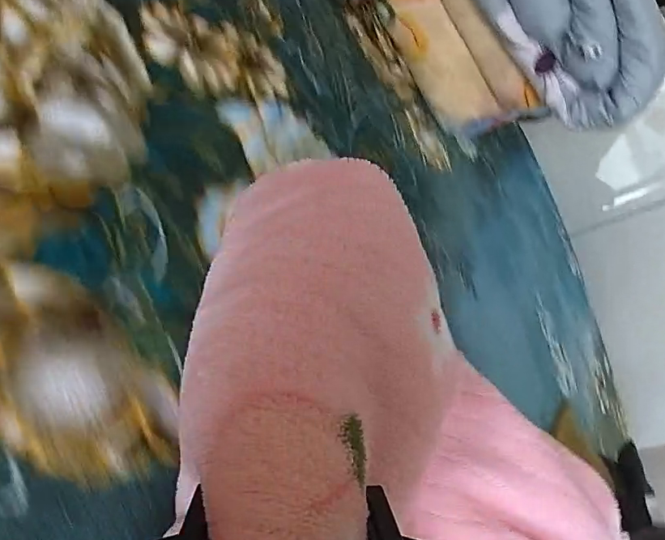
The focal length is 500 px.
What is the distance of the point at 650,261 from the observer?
5.048 feet

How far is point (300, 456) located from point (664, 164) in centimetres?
176.8

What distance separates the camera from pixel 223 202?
331 mm

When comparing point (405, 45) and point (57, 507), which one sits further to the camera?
point (405, 45)

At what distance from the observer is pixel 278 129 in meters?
0.410

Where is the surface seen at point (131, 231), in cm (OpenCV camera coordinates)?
(-11.1, -2.5, 26.3)

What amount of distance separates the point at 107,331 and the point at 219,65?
24.9cm

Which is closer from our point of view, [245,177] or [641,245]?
[245,177]

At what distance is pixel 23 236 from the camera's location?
8.20 inches

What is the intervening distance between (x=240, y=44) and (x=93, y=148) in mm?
209

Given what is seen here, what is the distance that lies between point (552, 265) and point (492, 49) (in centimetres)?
63.0

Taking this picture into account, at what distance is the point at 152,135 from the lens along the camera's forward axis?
299mm

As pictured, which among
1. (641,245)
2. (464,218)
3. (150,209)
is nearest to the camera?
(150,209)

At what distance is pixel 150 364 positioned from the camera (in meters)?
0.244

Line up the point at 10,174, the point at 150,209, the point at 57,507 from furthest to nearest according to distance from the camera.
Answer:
the point at 150,209 → the point at 10,174 → the point at 57,507

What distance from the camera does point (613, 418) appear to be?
4.269ft

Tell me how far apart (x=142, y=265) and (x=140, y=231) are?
0.021 metres

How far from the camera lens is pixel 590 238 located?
5.285 feet

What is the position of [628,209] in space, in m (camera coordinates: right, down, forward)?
(1.021, -0.255, 1.510)

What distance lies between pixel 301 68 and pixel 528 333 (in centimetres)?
55.2

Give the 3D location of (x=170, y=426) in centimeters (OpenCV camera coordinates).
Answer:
(-8.4, 8.0, 23.9)

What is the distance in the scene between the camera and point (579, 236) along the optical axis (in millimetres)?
1626

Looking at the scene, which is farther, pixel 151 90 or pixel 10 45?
pixel 151 90
